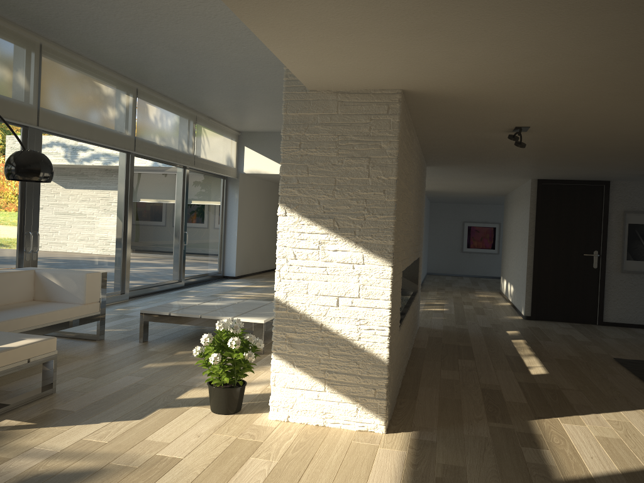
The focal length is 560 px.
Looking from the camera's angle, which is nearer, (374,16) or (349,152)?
(374,16)

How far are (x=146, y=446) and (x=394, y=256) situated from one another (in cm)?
165

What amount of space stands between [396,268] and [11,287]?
3493 mm

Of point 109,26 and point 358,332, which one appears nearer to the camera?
point 358,332

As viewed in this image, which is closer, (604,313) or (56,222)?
(56,222)

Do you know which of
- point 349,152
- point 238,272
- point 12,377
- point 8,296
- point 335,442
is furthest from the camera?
point 238,272

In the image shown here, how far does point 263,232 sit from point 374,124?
1016 cm

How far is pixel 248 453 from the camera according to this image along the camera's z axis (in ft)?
9.23

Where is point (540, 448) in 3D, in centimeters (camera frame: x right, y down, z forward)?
(120, 117, 305)

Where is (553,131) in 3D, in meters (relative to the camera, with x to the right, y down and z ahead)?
(1.73, -0.77, 4.17)

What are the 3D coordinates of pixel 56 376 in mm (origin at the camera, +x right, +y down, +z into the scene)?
(-1907, 1022, 4013)

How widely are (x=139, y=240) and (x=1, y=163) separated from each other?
2.88 m

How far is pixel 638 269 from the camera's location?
292 inches

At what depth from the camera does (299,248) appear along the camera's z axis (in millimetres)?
3281

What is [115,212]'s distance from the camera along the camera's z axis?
24.7 ft

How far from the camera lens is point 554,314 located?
7679mm

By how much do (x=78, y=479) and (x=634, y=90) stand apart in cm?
332

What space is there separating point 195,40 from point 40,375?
362 cm

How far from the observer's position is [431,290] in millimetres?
11007

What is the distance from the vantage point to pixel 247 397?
3.73 m

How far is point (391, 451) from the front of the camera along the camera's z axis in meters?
2.93

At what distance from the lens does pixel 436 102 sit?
3428 millimetres

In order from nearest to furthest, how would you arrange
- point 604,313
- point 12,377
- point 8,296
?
point 12,377 → point 8,296 → point 604,313
